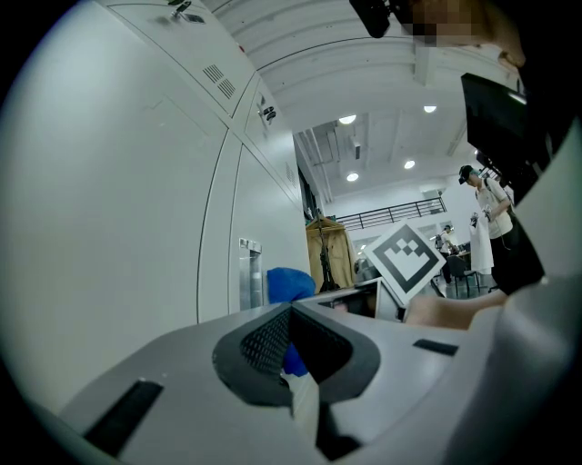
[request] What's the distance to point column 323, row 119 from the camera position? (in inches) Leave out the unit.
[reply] 46.3
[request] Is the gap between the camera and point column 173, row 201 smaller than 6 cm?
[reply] No
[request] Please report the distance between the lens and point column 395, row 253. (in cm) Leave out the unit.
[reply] 11.6
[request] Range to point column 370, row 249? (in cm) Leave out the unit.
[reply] 12.7
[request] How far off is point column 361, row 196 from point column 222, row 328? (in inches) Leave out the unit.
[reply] 266.6
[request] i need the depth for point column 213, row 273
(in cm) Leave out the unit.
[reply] 10.4
